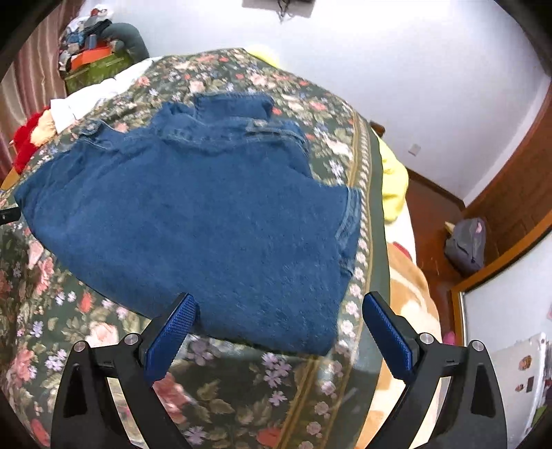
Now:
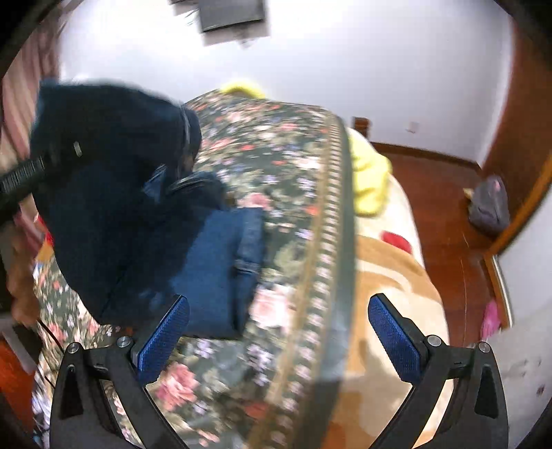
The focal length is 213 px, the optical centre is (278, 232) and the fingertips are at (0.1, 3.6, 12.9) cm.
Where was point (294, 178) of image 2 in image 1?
[326, 158]
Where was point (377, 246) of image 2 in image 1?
[398, 256]
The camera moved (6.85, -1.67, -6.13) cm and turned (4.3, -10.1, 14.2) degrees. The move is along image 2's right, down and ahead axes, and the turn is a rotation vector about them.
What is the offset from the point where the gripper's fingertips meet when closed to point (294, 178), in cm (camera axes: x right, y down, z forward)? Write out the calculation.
Match in image 1: (326, 158)
Lens distortion: small
Without the rotation = (326, 158) rotated by (-4.3, 10.1, -14.2) degrees = (347, 158)
Disparity in x = 347 - 294 = 53 px
Pixels from centre = 347 - 278 = 69 px
Depth = (focal length × move right - pixels from centre × move ahead) / disparity = (213 × 6.85 - 69 × (-6.13)) / 53 = (1459.05 - (-422.97)) / 53 = 1882.02 / 53 = 35.5 cm
Right of the camera ≈ 2.8 cm
Down from the camera ≈ -9.3 cm
From the fingertips = (right, down, depth) - fingertips = (2.8, -9.3, 35.5) - (0.1, 3.6, 12.9) = (2.7, -12.9, 22.6) cm
Is that point where the fingertips would close? no
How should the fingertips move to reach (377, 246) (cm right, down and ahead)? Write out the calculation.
Match in image 1: (398, 256)
Lens distortion: too large to triangulate
Depth by eye ≈ 28.6 cm
Right of the camera ≈ 14.5 cm
Down from the camera ≈ 2.0 cm
From the fingertips = (right, down, depth) - fingertips = (14.5, 2.0, 28.6) - (0.1, 3.6, 12.9) = (14.4, -1.6, 15.7) cm
Is that point where the fingertips would close? no
